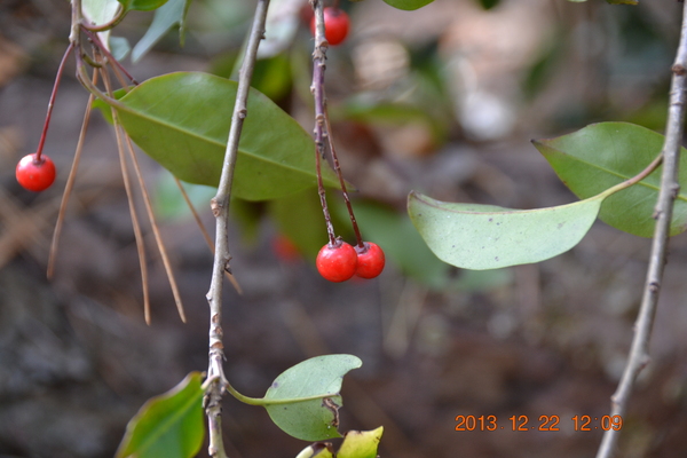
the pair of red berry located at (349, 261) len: 14 mm.
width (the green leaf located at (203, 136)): 22 mm.
